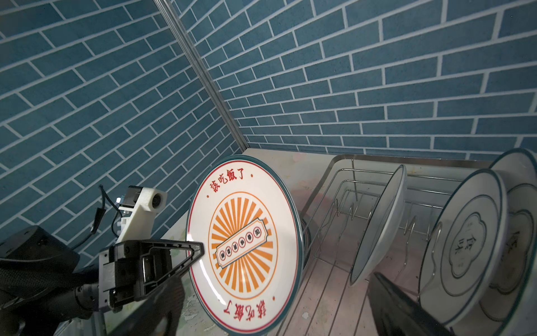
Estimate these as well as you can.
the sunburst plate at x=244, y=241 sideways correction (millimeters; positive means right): -32
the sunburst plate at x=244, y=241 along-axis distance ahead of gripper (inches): 4
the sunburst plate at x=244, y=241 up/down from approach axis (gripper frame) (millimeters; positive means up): -75
